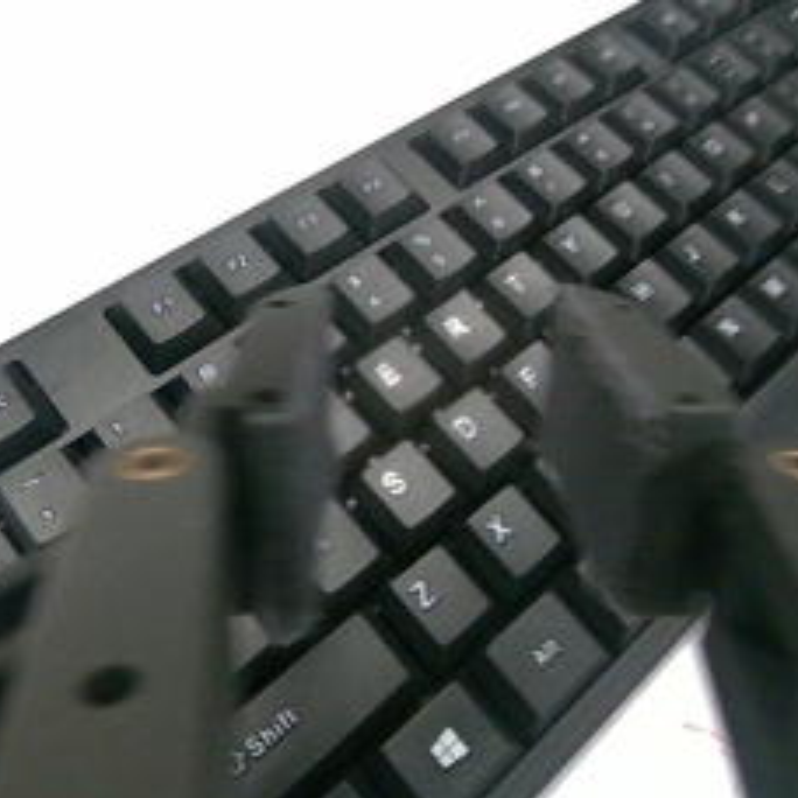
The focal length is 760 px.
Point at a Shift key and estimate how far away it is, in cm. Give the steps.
Location: (302, 719)
Opposite edges: (275, 684), (335, 756)
Size in pixels = √((335 − 275)² + (756 − 684)²) = 94 px
Physical size ≈ 1.5 cm
Depth = focal length × physical size / size in pixels = 760 × 1.5 / 94 = 12.1 cm
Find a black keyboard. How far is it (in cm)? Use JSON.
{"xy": [792, 166], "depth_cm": 19.8}
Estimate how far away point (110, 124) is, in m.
0.20
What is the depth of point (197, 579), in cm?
6.4
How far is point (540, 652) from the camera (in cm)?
13.3
